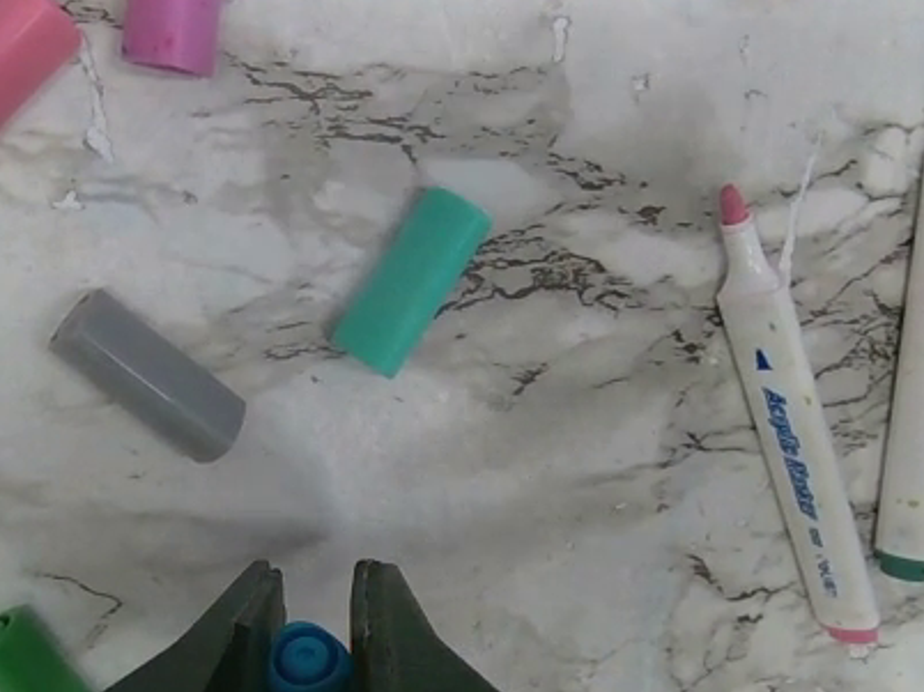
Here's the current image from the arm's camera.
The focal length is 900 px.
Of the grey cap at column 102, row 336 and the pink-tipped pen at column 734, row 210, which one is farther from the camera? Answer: pink-tipped pen
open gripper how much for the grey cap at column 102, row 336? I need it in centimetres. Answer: 1.2
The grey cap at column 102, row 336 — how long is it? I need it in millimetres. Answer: 31
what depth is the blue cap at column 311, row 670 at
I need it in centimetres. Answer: 12.5
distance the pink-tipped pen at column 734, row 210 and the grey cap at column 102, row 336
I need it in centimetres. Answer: 11.0
